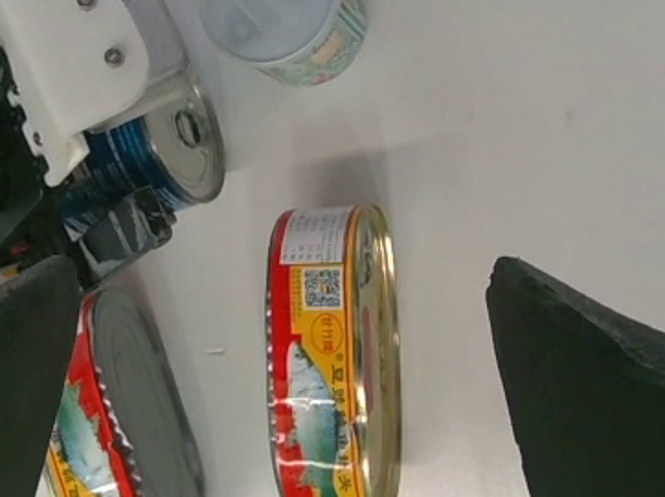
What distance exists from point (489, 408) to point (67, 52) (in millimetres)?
261

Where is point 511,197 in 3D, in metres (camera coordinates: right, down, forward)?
(0.088, -0.026, 0.359)

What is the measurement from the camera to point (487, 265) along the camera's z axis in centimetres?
36.3

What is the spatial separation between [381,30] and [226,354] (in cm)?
19.5

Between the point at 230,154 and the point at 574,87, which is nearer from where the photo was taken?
the point at 574,87

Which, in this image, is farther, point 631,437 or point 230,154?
point 230,154

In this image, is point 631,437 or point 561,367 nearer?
point 631,437

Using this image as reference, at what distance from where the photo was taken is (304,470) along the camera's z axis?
321mm

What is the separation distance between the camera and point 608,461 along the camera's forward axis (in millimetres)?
97

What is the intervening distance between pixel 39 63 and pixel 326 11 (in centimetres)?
14.4

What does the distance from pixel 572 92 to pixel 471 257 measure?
9.4 cm

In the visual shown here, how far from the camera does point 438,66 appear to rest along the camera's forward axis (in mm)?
367

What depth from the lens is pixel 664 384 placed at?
85 mm

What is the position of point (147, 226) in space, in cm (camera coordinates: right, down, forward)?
(-6.6, -0.8, 25.5)

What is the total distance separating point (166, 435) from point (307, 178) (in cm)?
15.6

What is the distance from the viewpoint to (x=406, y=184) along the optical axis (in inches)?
14.66

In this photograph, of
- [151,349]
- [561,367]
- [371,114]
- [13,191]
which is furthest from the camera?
[151,349]

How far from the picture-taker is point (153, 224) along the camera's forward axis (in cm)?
25.7

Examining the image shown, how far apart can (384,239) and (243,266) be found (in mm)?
87

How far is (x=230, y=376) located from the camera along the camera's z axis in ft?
1.31

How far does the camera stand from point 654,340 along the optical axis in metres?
0.10

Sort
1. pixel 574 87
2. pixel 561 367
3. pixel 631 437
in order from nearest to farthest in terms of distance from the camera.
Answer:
1. pixel 631 437
2. pixel 561 367
3. pixel 574 87

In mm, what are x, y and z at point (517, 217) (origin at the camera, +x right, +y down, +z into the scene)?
(90, -16, 359)
